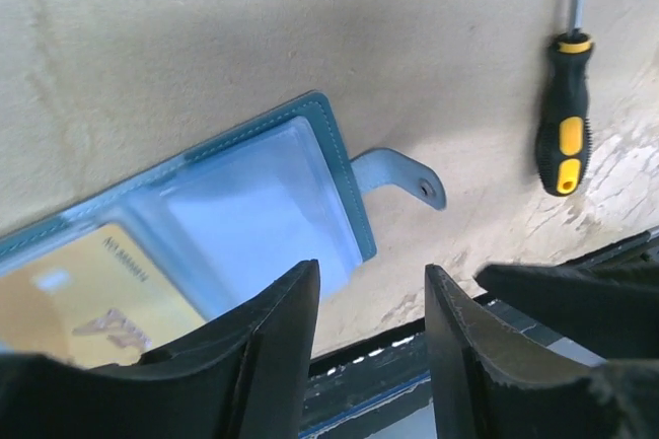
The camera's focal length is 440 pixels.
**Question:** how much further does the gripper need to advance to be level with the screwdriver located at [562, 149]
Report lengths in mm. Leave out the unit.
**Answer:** 108

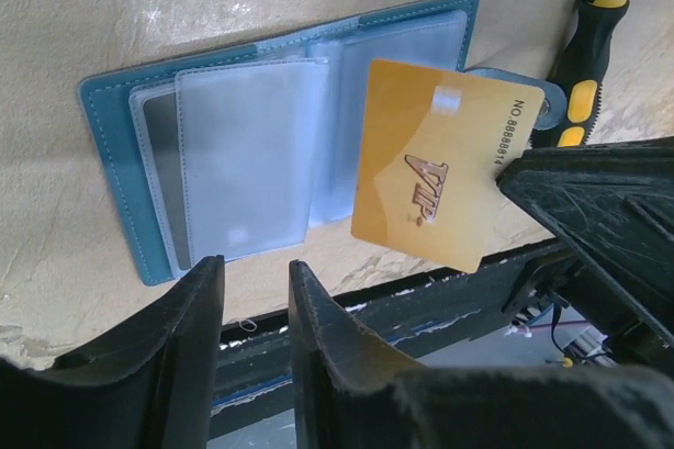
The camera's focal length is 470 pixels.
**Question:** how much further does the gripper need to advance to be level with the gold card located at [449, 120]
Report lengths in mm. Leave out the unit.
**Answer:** 40

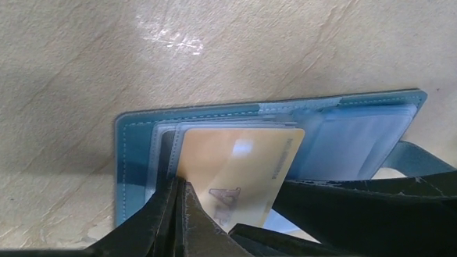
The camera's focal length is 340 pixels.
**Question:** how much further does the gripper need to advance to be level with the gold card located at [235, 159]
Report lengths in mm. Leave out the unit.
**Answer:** 9

